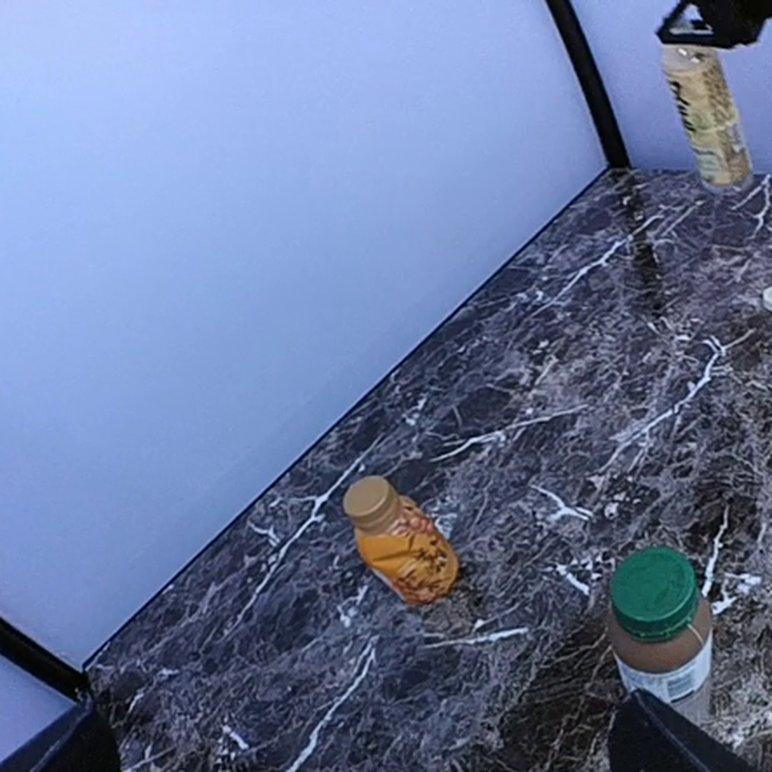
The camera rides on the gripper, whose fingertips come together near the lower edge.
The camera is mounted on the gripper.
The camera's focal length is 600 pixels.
How far in front of the tool tip does the cap at (654, 596) sit along the gripper's pointing direction, ignoring sideways offset? Report lengths in centimetres. Digits only. 11.4
In which direction and by how much should the end effector translate sideways to align with the cap at (654, 596)? Report lengths in centimetres. Digits only. Use signs: + is right. 12.6
How far do the fingertips need to slide left or right to match up with the small bottle at (398, 539)? Report lengths in centimetres. Digits only. Count right as positive. 3.1
how far forward must the claw go to be level with the small bottle at (398, 539)
Report lengths in centimetres. Digits only. 30.8
